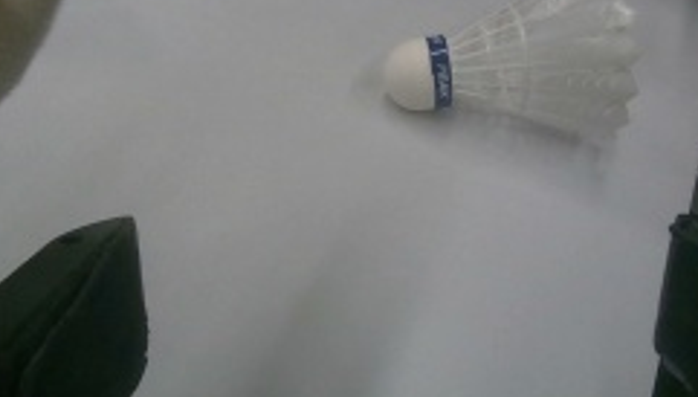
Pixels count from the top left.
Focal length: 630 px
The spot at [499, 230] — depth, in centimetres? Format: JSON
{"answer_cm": 20.6}
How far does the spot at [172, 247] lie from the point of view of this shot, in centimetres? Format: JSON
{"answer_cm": 18.1}
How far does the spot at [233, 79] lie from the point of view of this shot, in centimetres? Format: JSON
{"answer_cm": 23.0}
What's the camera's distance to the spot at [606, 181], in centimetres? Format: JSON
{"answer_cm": 22.9}
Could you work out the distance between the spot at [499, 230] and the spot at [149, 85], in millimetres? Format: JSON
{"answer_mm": 131}
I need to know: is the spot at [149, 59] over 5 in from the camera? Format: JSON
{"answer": true}
